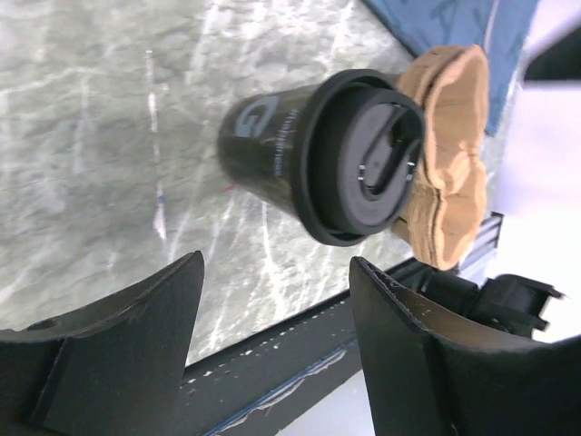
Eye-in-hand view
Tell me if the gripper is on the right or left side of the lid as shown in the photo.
left
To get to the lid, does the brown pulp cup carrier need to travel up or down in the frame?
down
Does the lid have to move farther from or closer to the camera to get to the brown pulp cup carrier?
farther
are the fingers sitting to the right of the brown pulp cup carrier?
no
